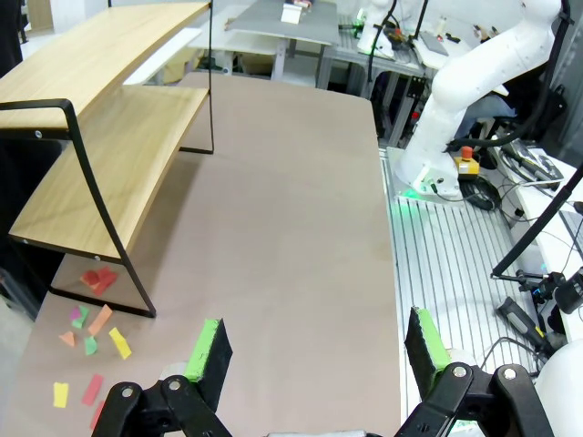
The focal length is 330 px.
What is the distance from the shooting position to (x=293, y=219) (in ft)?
2.066

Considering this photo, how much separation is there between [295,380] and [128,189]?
0.355 metres

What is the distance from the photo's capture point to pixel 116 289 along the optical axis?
48.3cm

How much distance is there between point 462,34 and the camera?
8.071 feet

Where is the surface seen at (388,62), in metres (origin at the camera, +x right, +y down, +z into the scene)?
(0.530, -0.998, 1.710)

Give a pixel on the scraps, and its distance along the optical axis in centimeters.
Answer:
[90, 341], 41.9 centimeters

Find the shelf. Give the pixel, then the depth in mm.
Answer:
[109, 154], 448 mm

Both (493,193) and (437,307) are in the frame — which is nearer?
(437,307)

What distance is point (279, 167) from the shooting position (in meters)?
0.718

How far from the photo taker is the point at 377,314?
52.5 cm

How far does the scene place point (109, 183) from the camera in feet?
1.348

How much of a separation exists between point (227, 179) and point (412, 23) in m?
2.423

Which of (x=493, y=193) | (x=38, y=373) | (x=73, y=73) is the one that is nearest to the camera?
(x=73, y=73)

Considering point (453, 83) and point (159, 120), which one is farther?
point (453, 83)

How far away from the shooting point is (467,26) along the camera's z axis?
2412 millimetres

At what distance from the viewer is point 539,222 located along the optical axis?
522 millimetres

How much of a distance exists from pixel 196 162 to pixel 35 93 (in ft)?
1.514

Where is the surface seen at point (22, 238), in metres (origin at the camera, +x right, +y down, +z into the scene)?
(-0.371, 0.008, 0.333)

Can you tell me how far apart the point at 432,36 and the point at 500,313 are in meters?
2.163
